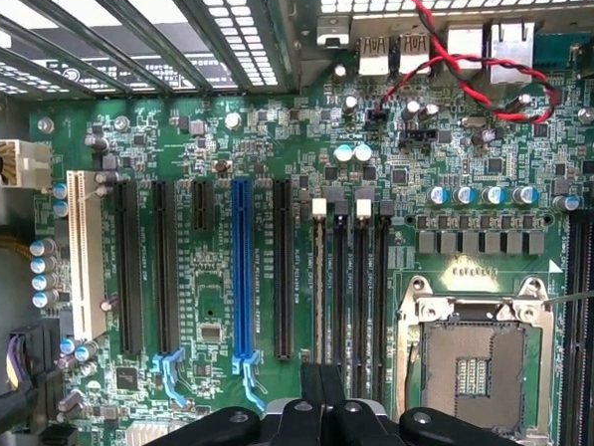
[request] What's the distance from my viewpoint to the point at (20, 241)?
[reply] Depth: 20.2 cm.
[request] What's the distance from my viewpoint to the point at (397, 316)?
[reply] Depth: 19.9 cm.
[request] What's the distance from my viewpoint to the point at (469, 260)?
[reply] Depth: 19.6 cm.
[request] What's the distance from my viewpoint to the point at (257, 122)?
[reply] Depth: 19.9 cm.
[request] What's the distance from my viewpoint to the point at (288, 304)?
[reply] Depth: 20.0 cm.
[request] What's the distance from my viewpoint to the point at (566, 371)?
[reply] Depth: 19.4 cm.
